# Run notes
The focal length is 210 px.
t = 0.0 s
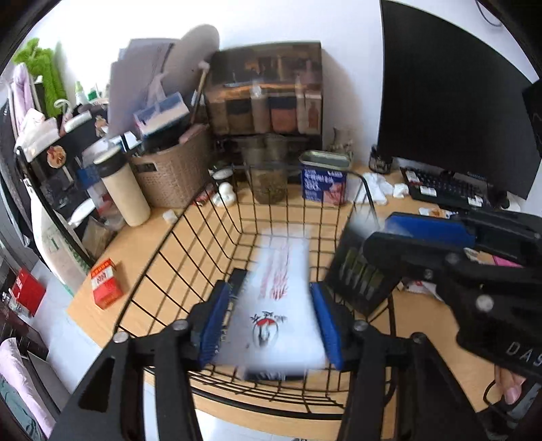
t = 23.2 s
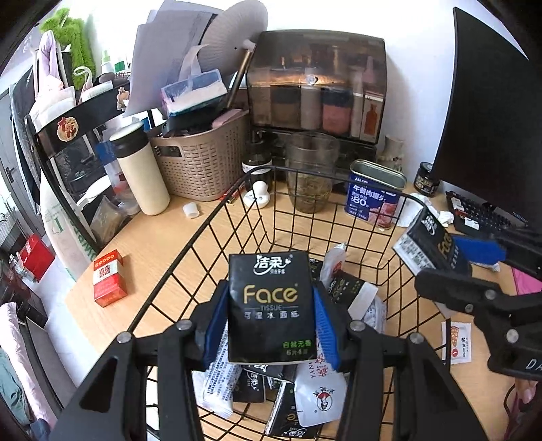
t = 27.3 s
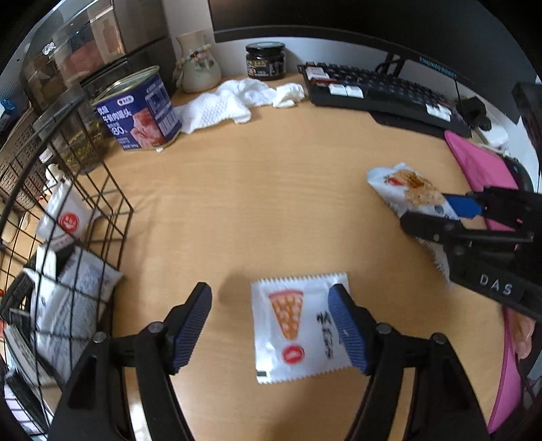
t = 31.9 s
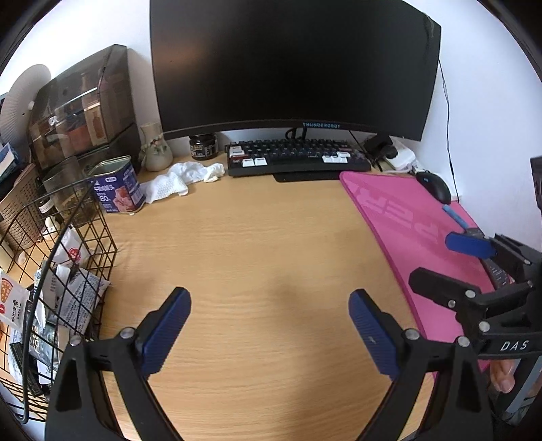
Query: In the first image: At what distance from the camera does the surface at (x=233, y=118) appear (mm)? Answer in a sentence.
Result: The camera sees the surface at (x=233, y=118) at a depth of 378 millimeters.
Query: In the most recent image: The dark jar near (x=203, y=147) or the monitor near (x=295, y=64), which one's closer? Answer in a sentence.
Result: Of the two, the monitor near (x=295, y=64) and the dark jar near (x=203, y=147), the one nearest the camera is the monitor.
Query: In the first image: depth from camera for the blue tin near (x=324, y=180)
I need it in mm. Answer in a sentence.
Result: The camera is separated from the blue tin near (x=324, y=180) by 356 millimeters.
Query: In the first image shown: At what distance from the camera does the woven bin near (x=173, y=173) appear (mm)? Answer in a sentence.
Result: The estimated depth of the woven bin near (x=173, y=173) from the camera is 363 millimeters.
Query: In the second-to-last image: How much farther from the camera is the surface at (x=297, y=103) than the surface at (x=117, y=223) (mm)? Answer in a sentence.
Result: The offset in depth of the surface at (x=297, y=103) relative to the surface at (x=117, y=223) is 73 millimeters.
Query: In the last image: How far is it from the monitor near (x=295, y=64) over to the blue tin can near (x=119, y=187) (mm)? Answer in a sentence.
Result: As the crow flies, the monitor near (x=295, y=64) to the blue tin can near (x=119, y=187) is 334 millimeters.
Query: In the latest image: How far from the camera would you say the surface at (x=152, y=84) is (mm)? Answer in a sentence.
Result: The camera is separated from the surface at (x=152, y=84) by 326 millimeters.
